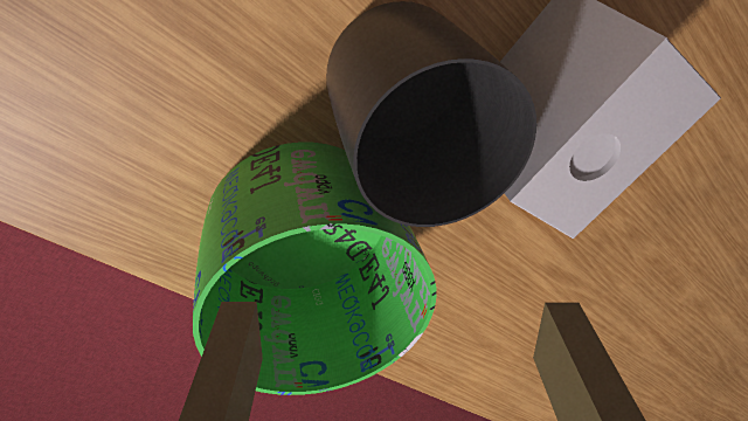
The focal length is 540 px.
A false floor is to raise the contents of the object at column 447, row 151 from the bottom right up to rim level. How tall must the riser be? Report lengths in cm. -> 6.9 cm.
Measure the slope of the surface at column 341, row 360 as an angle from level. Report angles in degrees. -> 89 degrees.
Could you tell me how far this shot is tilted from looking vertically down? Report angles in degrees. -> 40 degrees.
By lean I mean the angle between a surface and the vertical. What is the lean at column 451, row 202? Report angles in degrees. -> 0 degrees.
